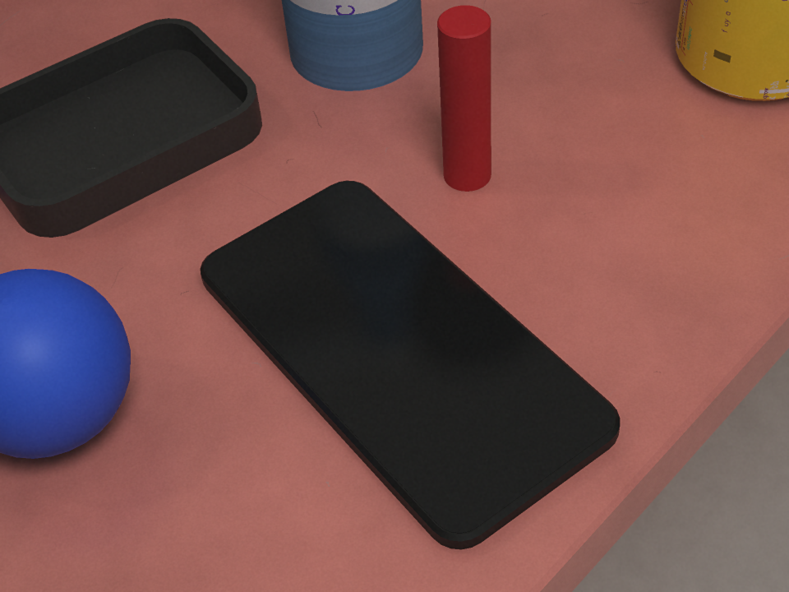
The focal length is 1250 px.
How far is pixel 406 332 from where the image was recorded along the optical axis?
1.440 feet

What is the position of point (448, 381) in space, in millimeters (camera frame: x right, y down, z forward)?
(18, 29, 424)

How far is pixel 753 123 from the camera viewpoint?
51.1 centimetres

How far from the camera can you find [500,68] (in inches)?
21.40

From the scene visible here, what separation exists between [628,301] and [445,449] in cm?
9.6

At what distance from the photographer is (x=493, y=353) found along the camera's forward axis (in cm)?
43.1

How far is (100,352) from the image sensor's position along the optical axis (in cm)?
39.4

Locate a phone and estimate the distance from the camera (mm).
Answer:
(411, 362), 430 mm

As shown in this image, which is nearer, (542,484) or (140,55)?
(542,484)

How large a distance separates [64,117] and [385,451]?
0.748 ft

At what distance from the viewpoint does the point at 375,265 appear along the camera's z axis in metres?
0.461

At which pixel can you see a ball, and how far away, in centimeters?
[57,363], 38.3 centimeters

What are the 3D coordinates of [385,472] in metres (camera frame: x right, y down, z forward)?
(-0.003, 0.057, 0.402)

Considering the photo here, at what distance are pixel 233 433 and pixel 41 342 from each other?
7.6cm

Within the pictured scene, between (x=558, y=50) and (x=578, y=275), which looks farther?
(x=558, y=50)

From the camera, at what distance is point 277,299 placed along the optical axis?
1.485 feet

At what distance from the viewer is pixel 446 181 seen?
1.630ft

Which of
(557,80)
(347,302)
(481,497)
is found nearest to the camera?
(481,497)

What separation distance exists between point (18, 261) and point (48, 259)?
1.2 cm
